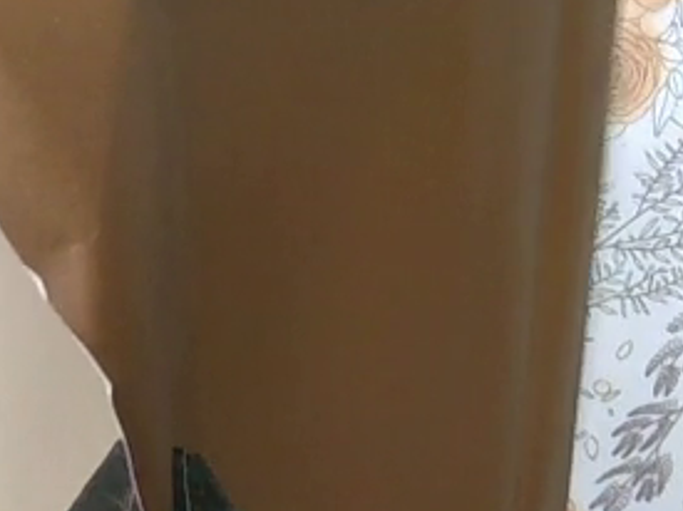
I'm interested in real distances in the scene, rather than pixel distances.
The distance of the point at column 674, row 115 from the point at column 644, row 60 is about 24 millimetres.
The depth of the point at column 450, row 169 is 249 millimetres.
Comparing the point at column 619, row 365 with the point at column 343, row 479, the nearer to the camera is the point at column 343, row 479.
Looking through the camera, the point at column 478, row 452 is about 291 millimetres away.
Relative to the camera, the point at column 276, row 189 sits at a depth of 173 millimetres.
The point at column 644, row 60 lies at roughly 401 millimetres from the camera.
